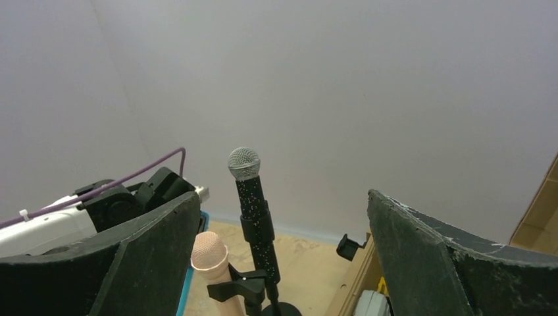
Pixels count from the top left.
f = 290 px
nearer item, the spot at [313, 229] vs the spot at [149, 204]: The spot at [149, 204].
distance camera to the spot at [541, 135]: 0.529 m.
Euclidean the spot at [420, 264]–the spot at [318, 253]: 0.758 m.
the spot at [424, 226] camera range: 0.094 m.
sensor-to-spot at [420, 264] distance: 0.090 m.
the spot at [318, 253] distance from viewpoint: 0.811 m.
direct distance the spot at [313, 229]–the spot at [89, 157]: 0.700 m.
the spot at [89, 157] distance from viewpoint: 0.834 m.
